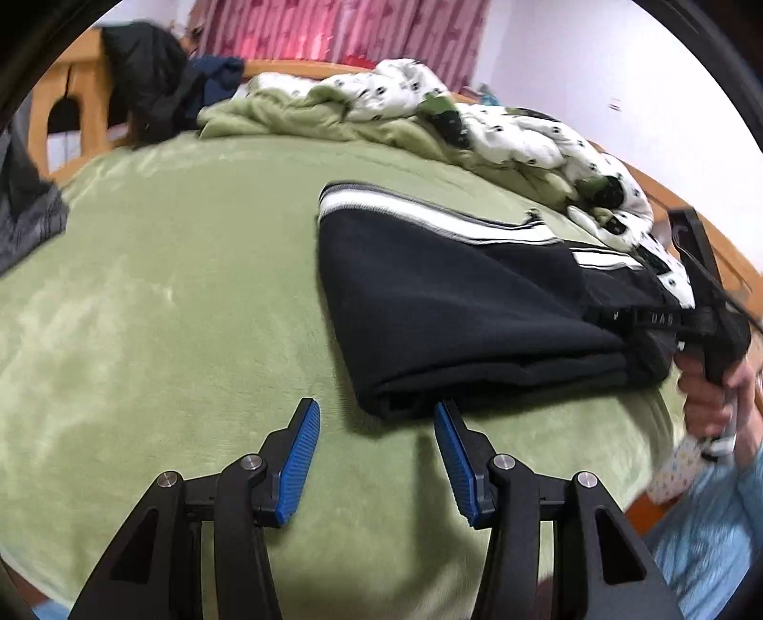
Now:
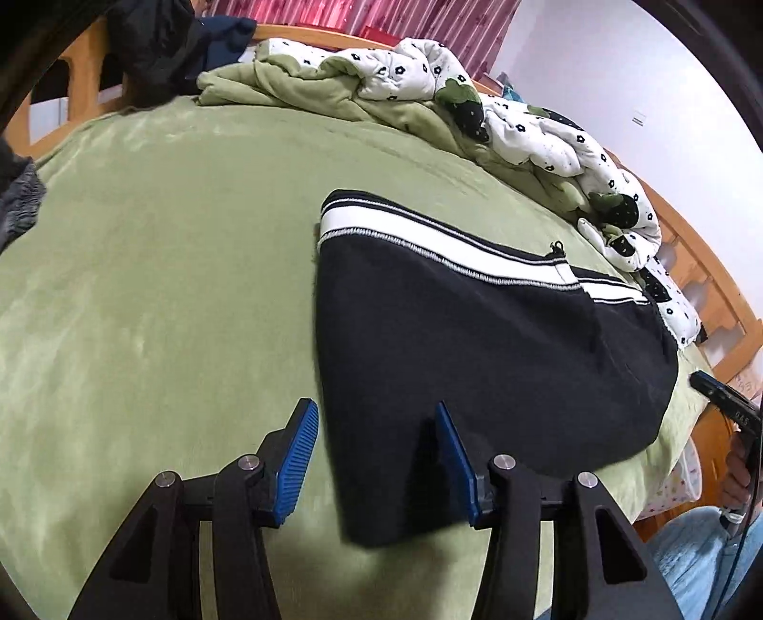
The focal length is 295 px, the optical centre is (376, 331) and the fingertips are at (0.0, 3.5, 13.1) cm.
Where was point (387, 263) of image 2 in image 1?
[376, 230]
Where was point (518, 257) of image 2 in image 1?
[497, 225]
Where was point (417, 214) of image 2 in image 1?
[404, 194]
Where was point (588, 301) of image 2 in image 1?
[569, 258]
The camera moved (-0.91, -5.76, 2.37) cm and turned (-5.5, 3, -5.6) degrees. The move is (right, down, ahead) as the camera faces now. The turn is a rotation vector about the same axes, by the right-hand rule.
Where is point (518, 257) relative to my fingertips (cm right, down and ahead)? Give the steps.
In image 1: (497, 225)
Lens distortion: too large to triangulate
Depth by eye ≈ 26.3 cm
Right of the camera ≈ 14.1 cm
Down from the camera ≈ -7.3 cm
Offset = (right, down, depth) - fingertips = (14.1, -7.3, 26.3) - (0.0, 3.5, 13.1) = (14.1, -10.8, 13.2) cm
Between the fingers? no
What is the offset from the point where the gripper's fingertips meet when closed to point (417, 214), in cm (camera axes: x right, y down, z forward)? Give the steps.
In image 1: (404, 194)
Lens distortion: too large to triangulate
Depth by eye ≈ 24.0 cm
Right of the camera ≈ 3.6 cm
Down from the camera ≈ -10.1 cm
Offset = (right, down, depth) - fingertips = (3.6, -10.1, 24.0) - (0.0, 3.5, 13.1) = (3.6, -13.6, 10.9) cm
Between the fingers? no
